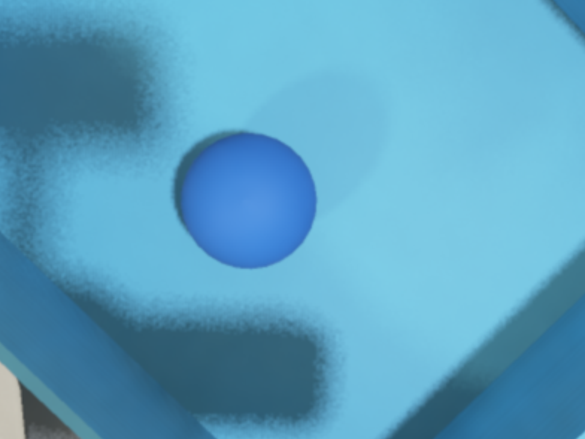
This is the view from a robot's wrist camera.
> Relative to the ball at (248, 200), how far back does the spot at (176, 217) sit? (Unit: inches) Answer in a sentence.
My estimate is 1.7 inches.
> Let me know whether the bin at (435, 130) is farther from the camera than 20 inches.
No.
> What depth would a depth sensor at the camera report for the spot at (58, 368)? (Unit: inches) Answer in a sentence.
Its depth is about 7.9 inches.
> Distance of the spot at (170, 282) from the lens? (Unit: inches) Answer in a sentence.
The spot at (170, 282) sits about 9.9 inches away.
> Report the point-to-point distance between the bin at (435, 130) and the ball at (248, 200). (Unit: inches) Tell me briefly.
About 3.1 inches apart.
